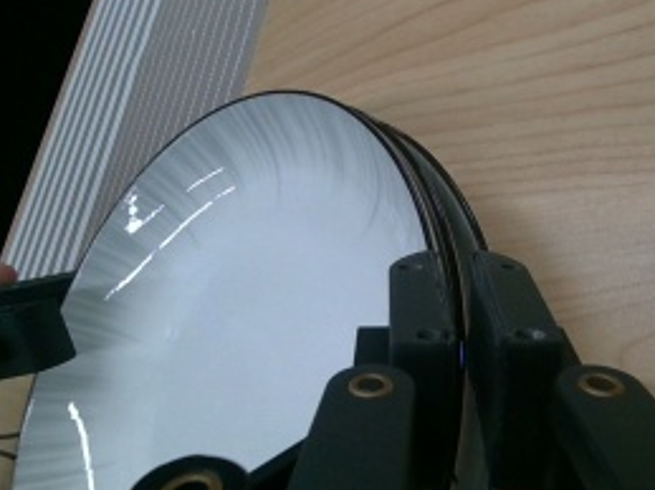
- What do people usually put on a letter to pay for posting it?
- A postage stamp
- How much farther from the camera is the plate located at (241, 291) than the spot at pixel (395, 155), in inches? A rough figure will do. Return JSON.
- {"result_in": 3}
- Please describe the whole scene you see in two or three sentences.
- Glossy white plates with dark rims stand tilted close together, with dark gripper parts around them at the bottom and left. Behind them is a light wood-grain surface, with a ridged grey-and-white striped area at the upper left. The far upper-left corner is black.
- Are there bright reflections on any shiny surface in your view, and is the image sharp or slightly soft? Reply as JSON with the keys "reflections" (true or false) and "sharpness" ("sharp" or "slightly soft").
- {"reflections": true, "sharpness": "slightly soft"}
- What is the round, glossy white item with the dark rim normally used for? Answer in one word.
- Serving
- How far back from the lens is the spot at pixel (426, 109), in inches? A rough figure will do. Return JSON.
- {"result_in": 8}
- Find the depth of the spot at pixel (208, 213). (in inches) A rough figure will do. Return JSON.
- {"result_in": 8}
